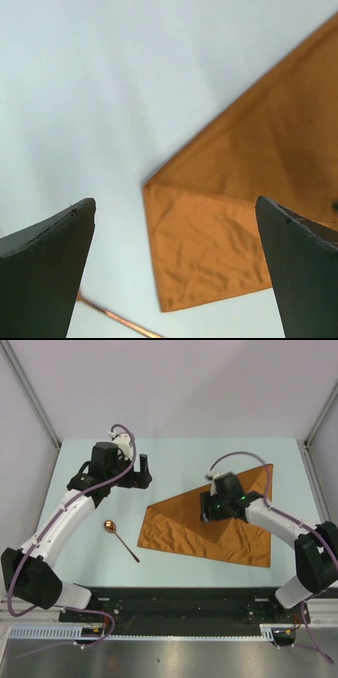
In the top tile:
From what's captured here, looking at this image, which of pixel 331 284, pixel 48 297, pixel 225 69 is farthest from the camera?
pixel 225 69

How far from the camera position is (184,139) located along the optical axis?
1.272 feet

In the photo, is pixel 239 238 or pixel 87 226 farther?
pixel 239 238

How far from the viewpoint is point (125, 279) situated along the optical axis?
35.6 centimetres

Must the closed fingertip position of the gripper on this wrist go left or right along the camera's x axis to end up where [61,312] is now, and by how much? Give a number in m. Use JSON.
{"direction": "left", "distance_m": 0.045}

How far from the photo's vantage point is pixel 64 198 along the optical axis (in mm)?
354

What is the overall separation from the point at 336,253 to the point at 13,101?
15.35 inches

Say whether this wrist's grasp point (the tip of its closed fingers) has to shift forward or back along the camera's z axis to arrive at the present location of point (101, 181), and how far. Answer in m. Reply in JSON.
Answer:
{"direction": "forward", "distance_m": 0.215}

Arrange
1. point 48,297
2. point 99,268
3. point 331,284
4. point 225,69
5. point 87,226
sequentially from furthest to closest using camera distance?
point 225,69 > point 99,268 > point 87,226 > point 48,297 > point 331,284

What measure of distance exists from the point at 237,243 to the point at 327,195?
0.166 m

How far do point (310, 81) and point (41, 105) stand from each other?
403mm

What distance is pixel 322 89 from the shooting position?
433mm

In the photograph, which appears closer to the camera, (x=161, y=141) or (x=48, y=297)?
(x=48, y=297)

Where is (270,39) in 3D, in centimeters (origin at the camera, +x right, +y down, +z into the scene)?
(16.0, -20.5, 42.7)

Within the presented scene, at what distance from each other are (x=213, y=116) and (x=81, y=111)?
0.183 metres

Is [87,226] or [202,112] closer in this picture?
[87,226]

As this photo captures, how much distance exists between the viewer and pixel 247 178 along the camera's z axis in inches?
15.64

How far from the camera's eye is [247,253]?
38.5 centimetres

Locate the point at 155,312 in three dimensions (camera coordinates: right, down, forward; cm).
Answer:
(-1.8, 18.8, 35.7)

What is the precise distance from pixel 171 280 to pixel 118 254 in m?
0.079

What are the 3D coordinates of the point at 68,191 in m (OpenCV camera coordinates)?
(-0.128, 0.028, 0.356)

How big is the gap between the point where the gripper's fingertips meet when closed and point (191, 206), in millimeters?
235

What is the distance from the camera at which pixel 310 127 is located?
16.65 inches

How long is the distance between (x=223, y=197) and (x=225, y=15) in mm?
277

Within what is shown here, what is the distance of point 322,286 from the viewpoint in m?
0.081

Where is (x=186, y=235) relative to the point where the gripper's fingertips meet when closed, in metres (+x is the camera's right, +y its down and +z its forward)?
(0.020, 0.072, 0.225)

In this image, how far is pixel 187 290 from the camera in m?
0.367
